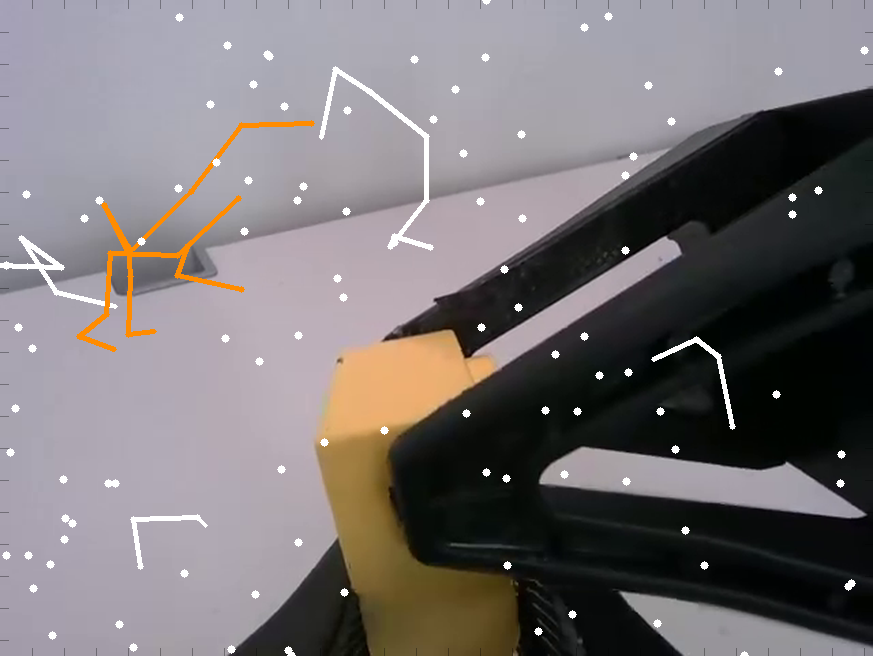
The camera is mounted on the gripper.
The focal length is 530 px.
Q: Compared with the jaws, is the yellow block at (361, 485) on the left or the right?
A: Left.
